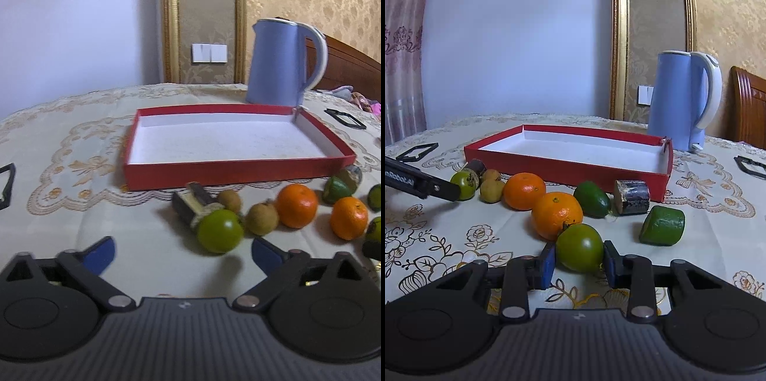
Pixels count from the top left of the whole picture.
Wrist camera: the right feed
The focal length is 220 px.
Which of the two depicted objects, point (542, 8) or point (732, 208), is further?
point (542, 8)

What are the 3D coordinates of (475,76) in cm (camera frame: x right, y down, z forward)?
(-58.6, -67.3, 106.2)

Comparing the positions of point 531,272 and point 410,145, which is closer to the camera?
point 531,272

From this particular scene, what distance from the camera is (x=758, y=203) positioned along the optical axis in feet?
0.787

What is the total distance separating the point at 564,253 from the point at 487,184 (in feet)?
0.482

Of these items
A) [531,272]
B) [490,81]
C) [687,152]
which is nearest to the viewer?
[531,272]

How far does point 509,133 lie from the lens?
17.20 inches

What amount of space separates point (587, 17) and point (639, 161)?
3.170 feet

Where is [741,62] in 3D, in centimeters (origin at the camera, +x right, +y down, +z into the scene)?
(88.3, -69.2, 76.7)

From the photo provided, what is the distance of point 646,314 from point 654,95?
0.514 metres

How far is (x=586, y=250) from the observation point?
12.6 centimetres

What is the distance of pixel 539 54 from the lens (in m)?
0.983

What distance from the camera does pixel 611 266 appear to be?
10.2cm

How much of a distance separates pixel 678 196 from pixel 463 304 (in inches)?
10.42

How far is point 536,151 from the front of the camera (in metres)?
0.402

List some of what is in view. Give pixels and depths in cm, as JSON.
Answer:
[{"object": "green tomato-like fruit", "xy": [579, 248], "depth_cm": 12.7}, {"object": "red box", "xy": [569, 168], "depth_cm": 26.6}, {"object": "dark cylinder", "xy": [632, 193], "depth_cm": 20.8}, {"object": "green round fruit", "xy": [464, 181], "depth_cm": 23.5}, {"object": "blue kettle", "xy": [683, 99], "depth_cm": 40.6}]

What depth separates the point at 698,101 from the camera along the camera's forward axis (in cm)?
39.5

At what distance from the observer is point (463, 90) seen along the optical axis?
3.637ft
